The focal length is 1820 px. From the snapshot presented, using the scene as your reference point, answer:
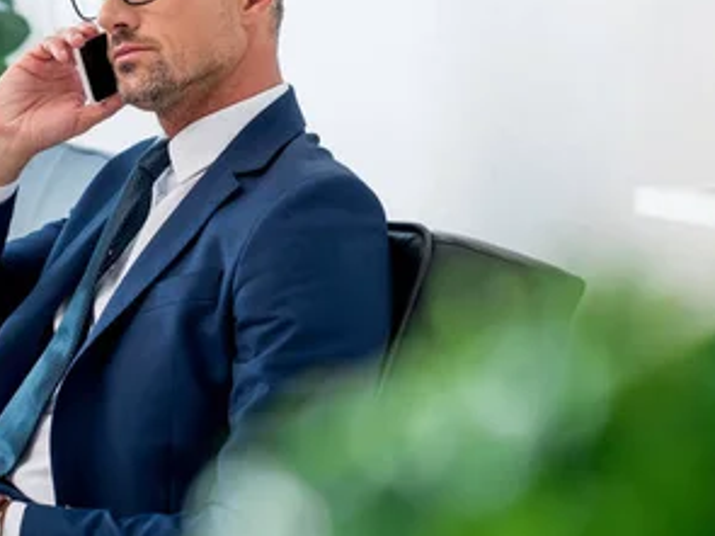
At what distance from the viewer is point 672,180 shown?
1952 mm

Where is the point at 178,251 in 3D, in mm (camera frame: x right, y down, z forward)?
(-177, -17, 1786)

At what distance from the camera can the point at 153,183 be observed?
202cm

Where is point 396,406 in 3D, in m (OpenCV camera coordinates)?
(0.00, 0.02, 0.22)

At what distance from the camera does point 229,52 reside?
77.6 inches

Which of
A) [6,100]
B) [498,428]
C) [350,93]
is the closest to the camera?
[498,428]

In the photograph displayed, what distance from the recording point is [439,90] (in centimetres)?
246

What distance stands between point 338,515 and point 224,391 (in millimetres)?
1532

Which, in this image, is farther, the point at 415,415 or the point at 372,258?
the point at 372,258

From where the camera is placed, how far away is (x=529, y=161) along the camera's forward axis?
7.36 feet

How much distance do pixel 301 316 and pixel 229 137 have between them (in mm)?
379

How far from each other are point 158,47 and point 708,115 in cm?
59

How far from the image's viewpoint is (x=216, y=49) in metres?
1.97

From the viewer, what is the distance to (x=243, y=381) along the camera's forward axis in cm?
164

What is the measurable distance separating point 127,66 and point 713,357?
182cm

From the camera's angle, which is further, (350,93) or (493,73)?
(350,93)

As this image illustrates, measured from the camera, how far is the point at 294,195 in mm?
1718

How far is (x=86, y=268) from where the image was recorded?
2020mm

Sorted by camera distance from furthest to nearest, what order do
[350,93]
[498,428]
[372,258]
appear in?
[350,93], [372,258], [498,428]

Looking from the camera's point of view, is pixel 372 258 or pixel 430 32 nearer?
pixel 372 258

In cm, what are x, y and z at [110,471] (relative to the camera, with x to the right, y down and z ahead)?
(-24, 20, 176)

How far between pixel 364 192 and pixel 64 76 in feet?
1.85
